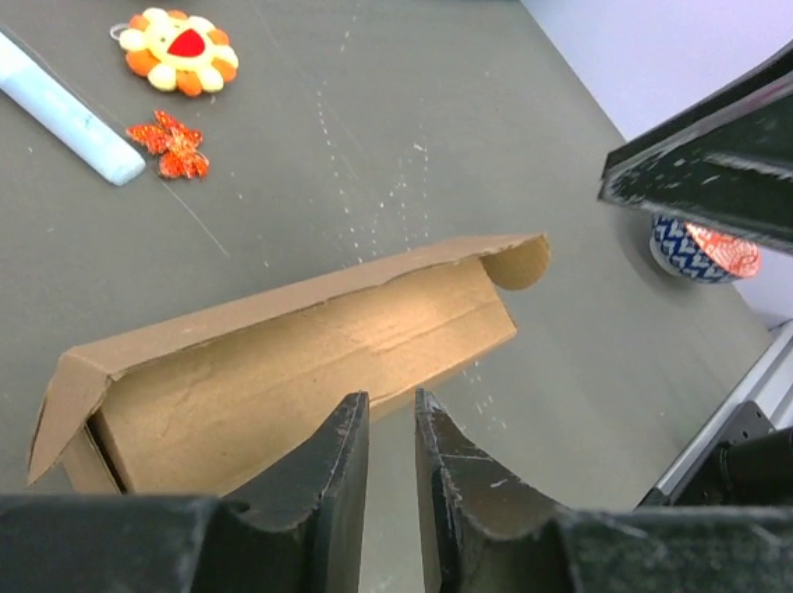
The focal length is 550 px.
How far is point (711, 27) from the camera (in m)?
0.585
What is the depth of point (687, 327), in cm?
50.9
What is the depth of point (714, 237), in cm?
50.0
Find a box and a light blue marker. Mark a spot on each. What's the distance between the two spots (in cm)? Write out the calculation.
Box: pixel (186, 404), depth ≈ 16.1 cm
Light blue marker: pixel (27, 87), depth ≈ 27.4 cm
Offset in the image plane ≈ 19.2 cm
Depth offset = 27.4 - 16.1 = 11.3 cm
Straight-line distance = √(offset in the image plane² + depth offset²) = √(19.2² + 11.3²) = 22.3 cm
